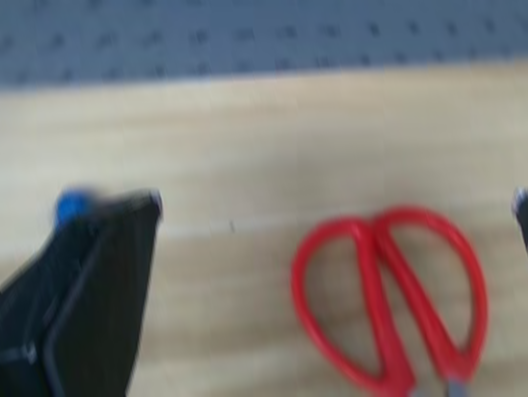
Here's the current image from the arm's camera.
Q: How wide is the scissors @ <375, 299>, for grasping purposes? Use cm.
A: 8.9
